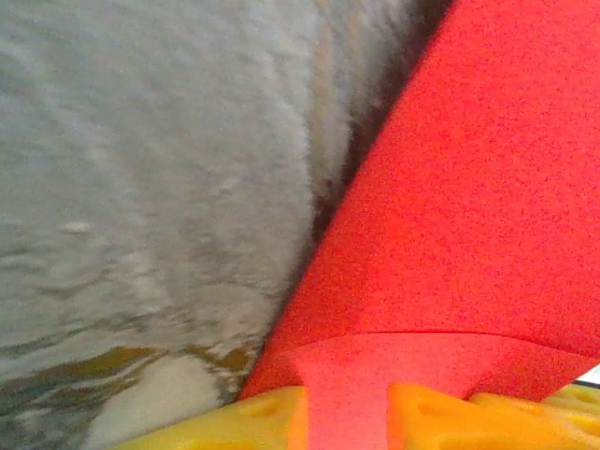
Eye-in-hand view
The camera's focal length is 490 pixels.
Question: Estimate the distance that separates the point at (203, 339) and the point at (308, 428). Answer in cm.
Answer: About 3.8 centimetres, straight-line.

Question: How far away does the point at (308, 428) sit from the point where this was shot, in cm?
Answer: It's 9.5 centimetres away.

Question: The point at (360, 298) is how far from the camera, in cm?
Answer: 8.4 centimetres, roughly.

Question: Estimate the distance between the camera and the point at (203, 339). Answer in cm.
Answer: Depth: 7.0 centimetres.

